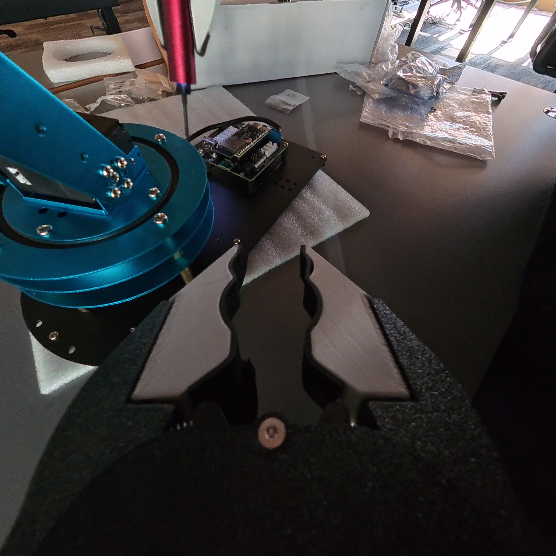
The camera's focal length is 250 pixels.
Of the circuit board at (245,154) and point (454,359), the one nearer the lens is point (454,359).
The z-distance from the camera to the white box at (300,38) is thirty-six centimetres.
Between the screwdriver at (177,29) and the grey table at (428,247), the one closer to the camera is the screwdriver.
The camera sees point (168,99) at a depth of thirty-four centimetres.
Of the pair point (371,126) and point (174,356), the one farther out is point (371,126).
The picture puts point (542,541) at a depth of thirteen centimetres.
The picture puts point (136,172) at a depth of thirteen centimetres.
